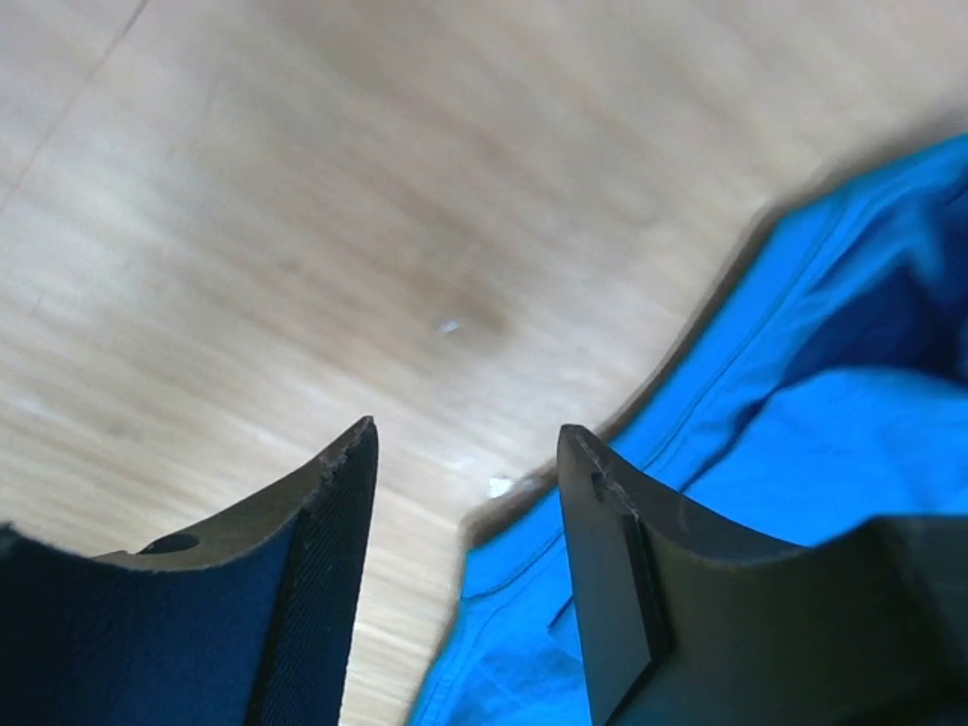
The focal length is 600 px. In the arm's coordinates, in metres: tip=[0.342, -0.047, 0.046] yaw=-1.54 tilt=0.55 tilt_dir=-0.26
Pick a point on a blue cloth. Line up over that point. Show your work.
Blue cloth: at (811, 416)
Where the gripper would land: (454, 388)
Error right in the image ~ 0.119 m
Error up in the image ~ -0.016 m
Image right, in the arm's axes = (cos(yaw), sin(yaw)) = (cos(-1.54), sin(-1.54)) = (0.031, -1.000)
Image up, in the arm's axes = (-sin(yaw), cos(yaw)) = (1.000, 0.031)
Move = error right * image right + error up * image up = 0.119 * (0.031, -1.000) + (-0.016) * (1.000, 0.031) = (-0.012, -0.119) m
New position = tip + move = (0.342, -0.047) + (-0.012, -0.119) = (0.330, -0.166) m
Length of the move = sqrt((-0.012)**2 + (-0.119)**2) = 0.120 m
Lined up before moving (within 0.02 m)? 0.120 >= 0.02, so no
